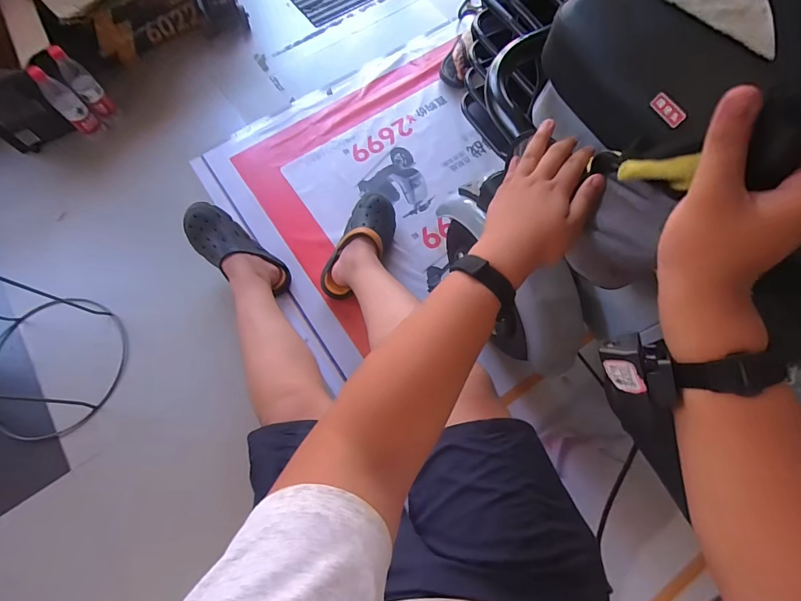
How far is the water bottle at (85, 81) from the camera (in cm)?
122.3
